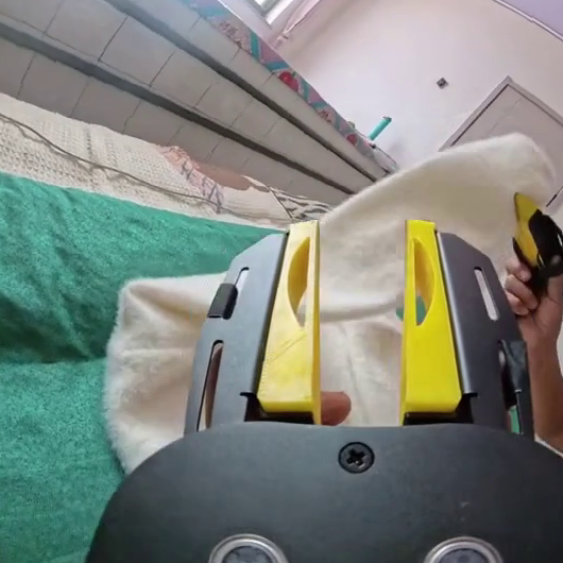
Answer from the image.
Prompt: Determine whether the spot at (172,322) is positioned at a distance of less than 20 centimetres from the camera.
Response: no

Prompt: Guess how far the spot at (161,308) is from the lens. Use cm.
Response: ~28.0 centimetres

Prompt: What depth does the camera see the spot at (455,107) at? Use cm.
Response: ~211.8 centimetres

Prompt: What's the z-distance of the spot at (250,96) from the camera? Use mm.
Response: ~1241 millimetres

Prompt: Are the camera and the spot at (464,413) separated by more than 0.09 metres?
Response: no

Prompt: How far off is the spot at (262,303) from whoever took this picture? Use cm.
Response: ~9.1 centimetres

